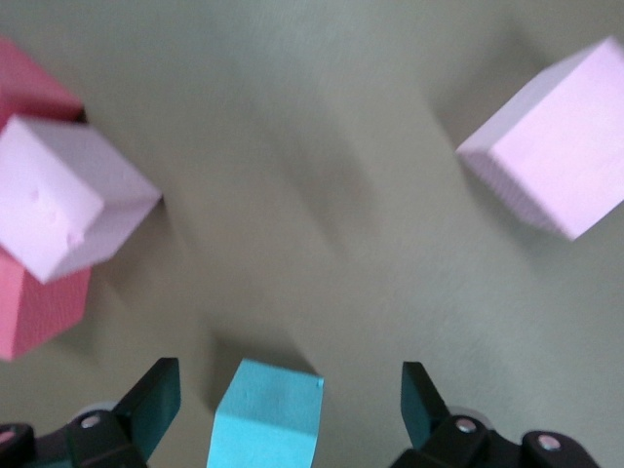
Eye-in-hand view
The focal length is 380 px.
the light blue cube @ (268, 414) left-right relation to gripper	left
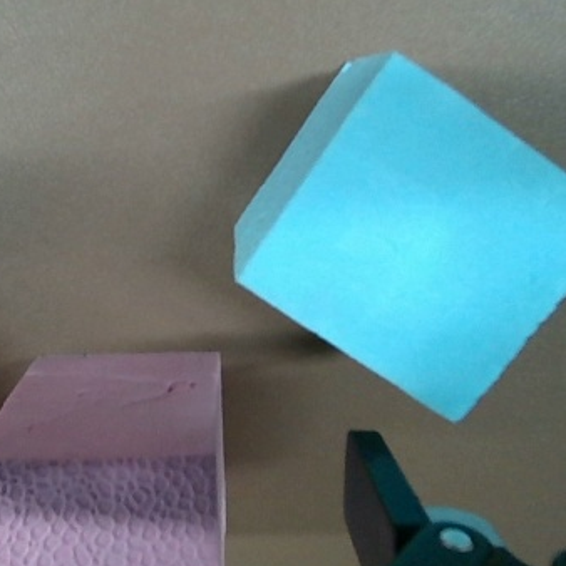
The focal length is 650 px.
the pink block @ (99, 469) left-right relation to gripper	left
